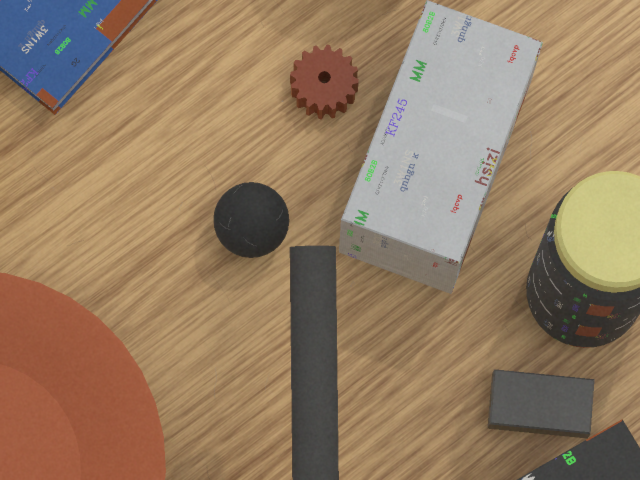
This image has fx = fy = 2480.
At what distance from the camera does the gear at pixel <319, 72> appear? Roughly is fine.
1.3 meters

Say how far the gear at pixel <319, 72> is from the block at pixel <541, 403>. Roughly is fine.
0.2 meters

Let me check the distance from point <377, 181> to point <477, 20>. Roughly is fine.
0.1 meters

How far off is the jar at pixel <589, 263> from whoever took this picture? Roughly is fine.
1.2 meters

